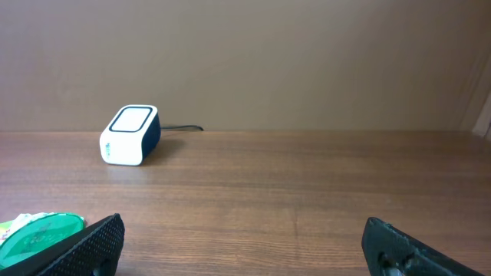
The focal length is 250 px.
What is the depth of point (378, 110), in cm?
60.5
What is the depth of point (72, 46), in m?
0.568
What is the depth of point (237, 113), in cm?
62.4
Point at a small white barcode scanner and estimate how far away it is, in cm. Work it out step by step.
Location: (130, 136)
Edges: (101, 135), (159, 135)
Apparent span = 159 − 101 = 58 px
Actual span ≈ 11.3 cm
Distance from the camera = focal length × actual span ÷ apparent span = 250 × 11.3 ÷ 58 = 48.7 cm
